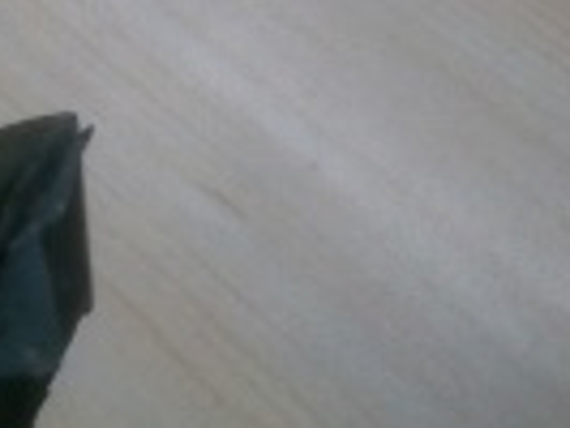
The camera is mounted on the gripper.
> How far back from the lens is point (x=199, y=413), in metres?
I'd say 0.134m.
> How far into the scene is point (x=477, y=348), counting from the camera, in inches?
That's 5.3in.
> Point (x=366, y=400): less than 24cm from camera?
yes
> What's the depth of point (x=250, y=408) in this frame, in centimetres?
It's about 13.4cm away.
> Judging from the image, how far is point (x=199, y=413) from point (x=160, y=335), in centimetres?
Approximately 1.2cm.
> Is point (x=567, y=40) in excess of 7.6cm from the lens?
yes
